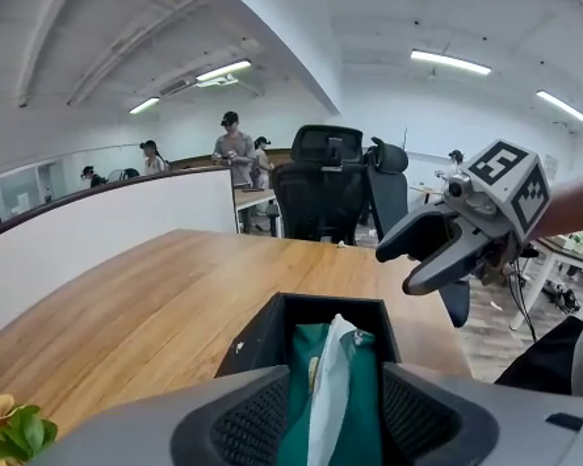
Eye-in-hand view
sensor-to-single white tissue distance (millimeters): 108
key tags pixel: not in view
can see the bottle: no
